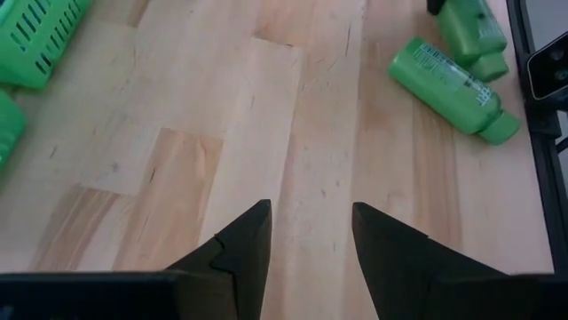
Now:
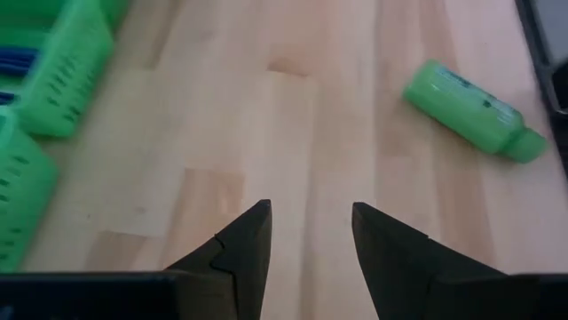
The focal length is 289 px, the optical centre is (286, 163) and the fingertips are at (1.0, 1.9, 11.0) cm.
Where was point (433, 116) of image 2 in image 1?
[415, 93]
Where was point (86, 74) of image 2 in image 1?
[62, 21]
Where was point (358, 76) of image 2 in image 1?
[345, 49]
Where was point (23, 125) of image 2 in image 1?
out of view
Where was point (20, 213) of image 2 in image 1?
out of view
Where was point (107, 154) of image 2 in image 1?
[82, 108]
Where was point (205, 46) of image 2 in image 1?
[191, 8]
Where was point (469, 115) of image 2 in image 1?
[448, 94]
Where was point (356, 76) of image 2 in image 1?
[343, 50]
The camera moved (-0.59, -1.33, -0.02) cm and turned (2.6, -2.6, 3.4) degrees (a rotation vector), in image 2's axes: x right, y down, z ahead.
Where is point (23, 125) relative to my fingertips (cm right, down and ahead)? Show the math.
Match in image 1: out of view, so can't triangulate
Estimated depth ≈ 16.9 cm
Right of the camera ≈ -15.6 cm
Down from the camera ≈ -2.2 cm
From the fingertips = (right, down, depth) − fingertips = (-15.6, -2.2, 16.9) − (1.0, 1.9, 11.0) = (-16.6, -4.1, 5.9) cm
Between the fingers? no
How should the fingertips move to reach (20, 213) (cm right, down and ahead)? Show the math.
Match in image 1: out of view, so can't triangulate
Estimated depth ≈ 16.2 cm
Right of the camera ≈ -15.1 cm
Down from the camera ≈ 2.9 cm
From the fingertips = (right, down, depth) − fingertips = (-15.1, 2.9, 16.2) − (1.0, 1.9, 11.0) = (-16.1, 1.0, 5.2) cm
Between the fingers? no
